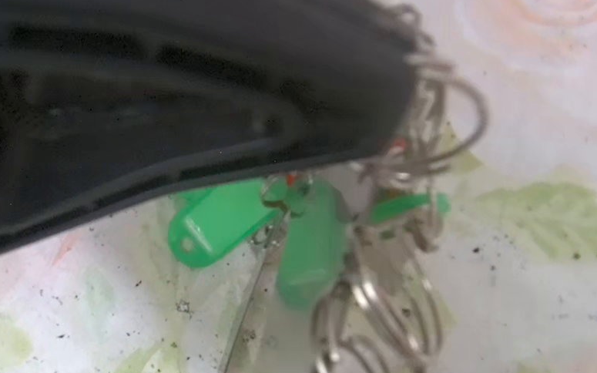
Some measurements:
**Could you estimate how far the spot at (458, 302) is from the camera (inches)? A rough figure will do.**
8 inches

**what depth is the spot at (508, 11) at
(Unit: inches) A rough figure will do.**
10 inches

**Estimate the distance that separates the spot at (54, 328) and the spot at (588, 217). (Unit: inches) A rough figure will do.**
8 inches

